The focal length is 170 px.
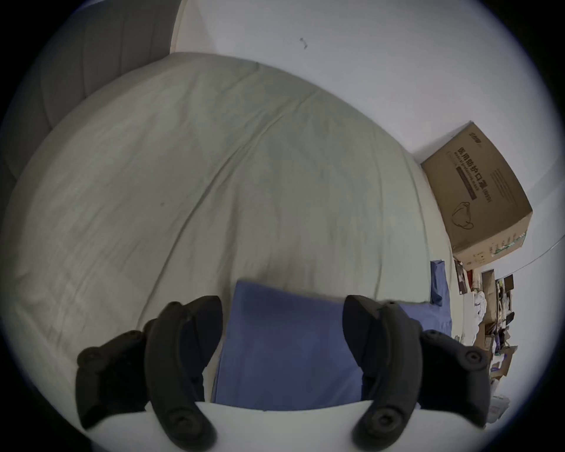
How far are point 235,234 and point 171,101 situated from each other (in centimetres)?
29.9

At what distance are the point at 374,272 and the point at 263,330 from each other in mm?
179

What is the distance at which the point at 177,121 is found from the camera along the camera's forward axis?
0.645 feet

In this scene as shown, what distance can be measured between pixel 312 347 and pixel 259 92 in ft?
1.63

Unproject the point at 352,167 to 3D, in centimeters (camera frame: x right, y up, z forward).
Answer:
(14.5, 12.4, 31.6)

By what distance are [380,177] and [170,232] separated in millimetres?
435

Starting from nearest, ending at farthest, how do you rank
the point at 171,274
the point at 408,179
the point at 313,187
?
the point at 171,274 → the point at 313,187 → the point at 408,179

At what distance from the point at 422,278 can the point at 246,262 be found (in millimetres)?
379

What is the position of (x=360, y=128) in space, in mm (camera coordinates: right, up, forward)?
(269, 341, 475)

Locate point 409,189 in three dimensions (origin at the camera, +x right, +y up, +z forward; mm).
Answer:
(413, 123, 438)

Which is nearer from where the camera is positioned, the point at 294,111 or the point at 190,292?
the point at 190,292

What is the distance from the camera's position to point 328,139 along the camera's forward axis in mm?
328

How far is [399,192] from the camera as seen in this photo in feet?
1.25

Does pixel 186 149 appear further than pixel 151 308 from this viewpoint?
Yes

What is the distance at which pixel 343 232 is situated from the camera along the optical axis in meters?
0.23

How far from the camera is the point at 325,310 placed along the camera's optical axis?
17.0cm

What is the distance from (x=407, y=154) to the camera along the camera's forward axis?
0.67 metres

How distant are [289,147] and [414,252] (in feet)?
1.14

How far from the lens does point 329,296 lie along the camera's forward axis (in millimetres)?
179

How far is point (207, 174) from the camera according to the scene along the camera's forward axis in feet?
0.60

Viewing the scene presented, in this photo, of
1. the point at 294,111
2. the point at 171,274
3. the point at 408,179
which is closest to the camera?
the point at 171,274

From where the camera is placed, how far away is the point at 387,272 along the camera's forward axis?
0.775ft

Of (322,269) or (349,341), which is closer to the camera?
(349,341)
